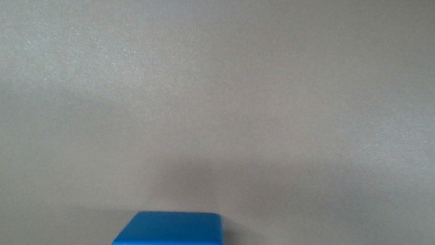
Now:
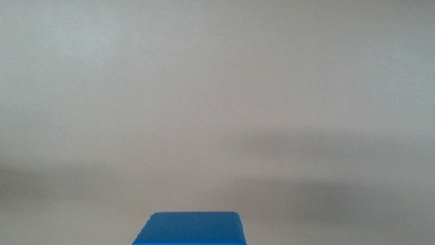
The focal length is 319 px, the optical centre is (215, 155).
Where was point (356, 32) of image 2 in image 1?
[373, 86]
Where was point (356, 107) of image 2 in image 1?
[353, 242]
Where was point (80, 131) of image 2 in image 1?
out of view
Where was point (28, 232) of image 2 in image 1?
out of view
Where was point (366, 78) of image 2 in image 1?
[381, 185]
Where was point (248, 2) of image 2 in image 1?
out of view
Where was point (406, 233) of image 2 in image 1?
out of view
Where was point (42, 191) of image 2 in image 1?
out of view
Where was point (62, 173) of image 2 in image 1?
out of view
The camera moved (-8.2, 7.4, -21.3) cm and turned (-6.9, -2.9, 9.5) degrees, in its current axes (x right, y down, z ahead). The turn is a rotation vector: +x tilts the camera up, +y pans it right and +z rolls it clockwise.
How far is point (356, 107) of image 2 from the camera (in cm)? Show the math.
Same point in image 1: (353, 242)
Lens distortion: small
Corrected for the turn = (353, 242) rotated by (6.9, 2.9, -9.5) degrees = (379, 178)
Parallax in y = 178 - 107 = 71 px
Pixels from centre = 178 - 155 = 23 px
Depth = (focal length × move down - pixels from centre × move ahead) / parallax = (319 × 7.4 - 23 × (-21.3)) / 71 = (2360.6 - (-489.9)) / 71 = 2850.5 / 71 = 40.1 cm
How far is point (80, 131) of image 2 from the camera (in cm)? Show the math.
Same point in image 1: out of view, so can't triangulate
Estimated depth ≈ 40.9 cm
